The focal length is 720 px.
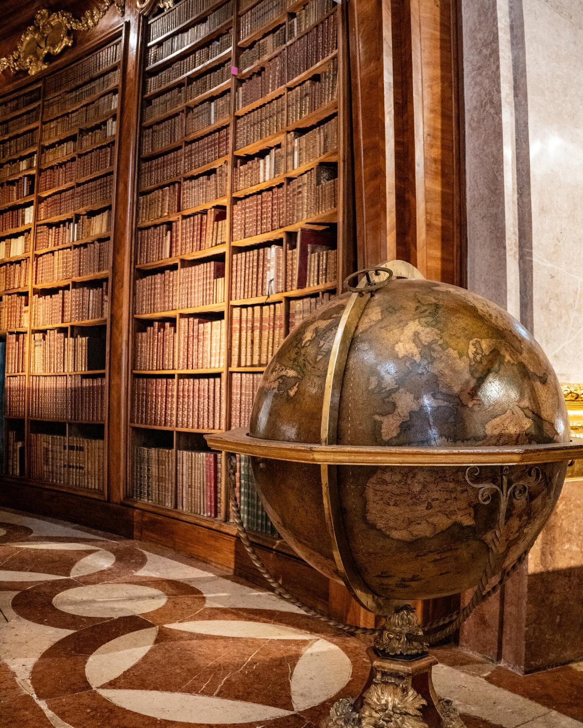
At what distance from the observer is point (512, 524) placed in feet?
5.26

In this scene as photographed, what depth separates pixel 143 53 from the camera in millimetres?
5453

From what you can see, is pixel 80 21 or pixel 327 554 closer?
pixel 327 554

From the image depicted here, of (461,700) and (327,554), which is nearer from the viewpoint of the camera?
(327,554)

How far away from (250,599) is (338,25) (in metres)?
2.97

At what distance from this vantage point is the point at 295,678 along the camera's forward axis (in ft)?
8.70

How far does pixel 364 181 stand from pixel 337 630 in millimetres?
2042

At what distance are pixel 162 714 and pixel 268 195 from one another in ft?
9.64

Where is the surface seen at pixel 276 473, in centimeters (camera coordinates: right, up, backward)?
(-4, -27, -174)

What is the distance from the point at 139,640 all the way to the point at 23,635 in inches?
20.0

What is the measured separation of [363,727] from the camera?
175 cm

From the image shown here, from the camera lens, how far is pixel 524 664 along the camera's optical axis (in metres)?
2.75

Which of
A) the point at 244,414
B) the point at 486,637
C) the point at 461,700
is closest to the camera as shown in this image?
the point at 461,700

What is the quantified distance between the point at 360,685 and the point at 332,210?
2.27m

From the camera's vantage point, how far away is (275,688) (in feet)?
8.44

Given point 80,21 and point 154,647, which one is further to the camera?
point 80,21

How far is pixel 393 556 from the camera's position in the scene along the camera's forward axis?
158cm

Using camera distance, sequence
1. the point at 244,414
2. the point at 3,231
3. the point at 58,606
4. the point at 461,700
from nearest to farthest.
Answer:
the point at 461,700 < the point at 58,606 < the point at 244,414 < the point at 3,231

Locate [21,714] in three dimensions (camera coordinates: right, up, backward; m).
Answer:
(-0.86, -1.12, -2.30)

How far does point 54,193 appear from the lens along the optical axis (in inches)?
252

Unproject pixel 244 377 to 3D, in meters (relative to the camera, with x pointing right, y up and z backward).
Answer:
(-0.28, -0.08, -4.34)

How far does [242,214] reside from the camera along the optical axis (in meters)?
4.51

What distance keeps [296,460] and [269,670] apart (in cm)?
154
